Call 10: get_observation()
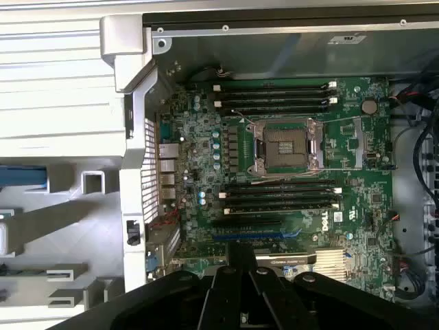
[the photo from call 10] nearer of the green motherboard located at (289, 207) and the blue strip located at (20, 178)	the blue strip
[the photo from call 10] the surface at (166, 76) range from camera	26.8cm
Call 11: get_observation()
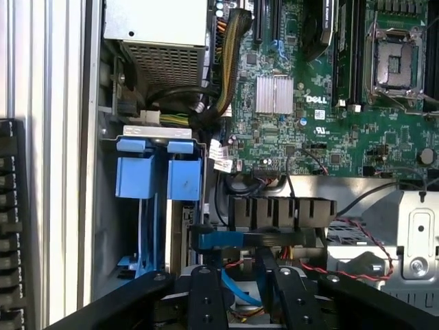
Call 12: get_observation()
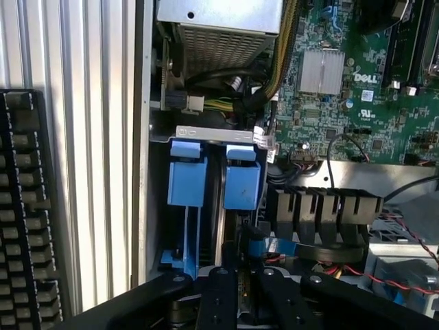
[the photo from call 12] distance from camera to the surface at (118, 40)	28.8cm
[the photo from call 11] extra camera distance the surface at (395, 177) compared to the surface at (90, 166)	18.4cm
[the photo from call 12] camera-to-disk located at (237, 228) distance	17.4cm
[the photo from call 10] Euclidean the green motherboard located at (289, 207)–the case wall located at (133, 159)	21.8cm
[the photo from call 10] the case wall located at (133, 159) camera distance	21.5cm
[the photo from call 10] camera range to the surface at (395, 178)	37.0cm
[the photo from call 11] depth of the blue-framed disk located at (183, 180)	17.9cm
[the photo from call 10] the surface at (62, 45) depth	37.1cm
